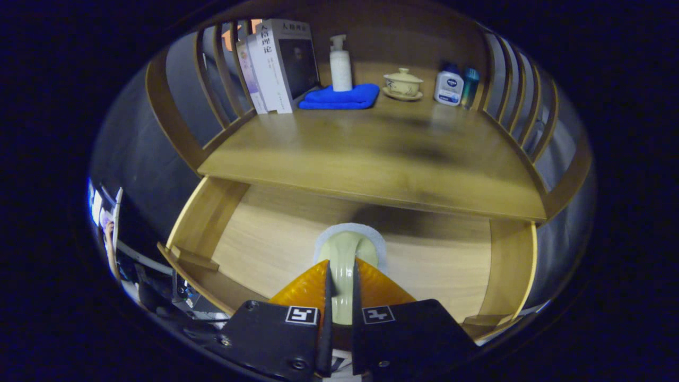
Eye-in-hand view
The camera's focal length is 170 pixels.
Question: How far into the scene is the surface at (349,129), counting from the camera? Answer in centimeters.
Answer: 22.0 cm

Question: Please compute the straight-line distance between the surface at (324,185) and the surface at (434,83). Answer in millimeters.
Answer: 387 mm

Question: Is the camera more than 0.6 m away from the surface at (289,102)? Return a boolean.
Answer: False

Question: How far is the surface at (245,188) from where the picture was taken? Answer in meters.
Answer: 0.315 m

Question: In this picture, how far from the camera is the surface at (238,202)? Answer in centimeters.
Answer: 30.1 cm

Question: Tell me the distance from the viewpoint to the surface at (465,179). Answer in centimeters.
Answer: 14.9 cm

